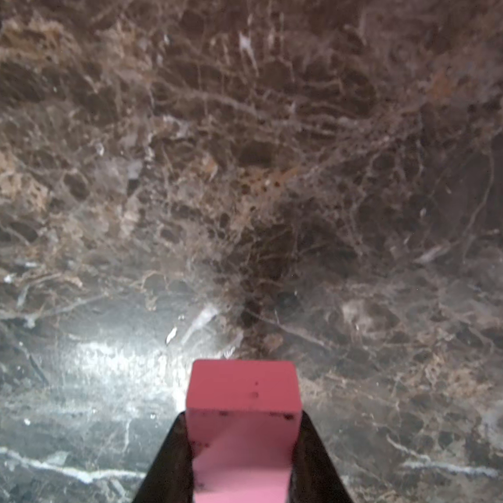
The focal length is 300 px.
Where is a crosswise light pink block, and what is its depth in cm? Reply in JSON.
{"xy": [243, 399], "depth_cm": 7.6}
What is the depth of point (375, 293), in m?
0.124
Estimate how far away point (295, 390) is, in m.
0.078
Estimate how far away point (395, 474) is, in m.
0.150
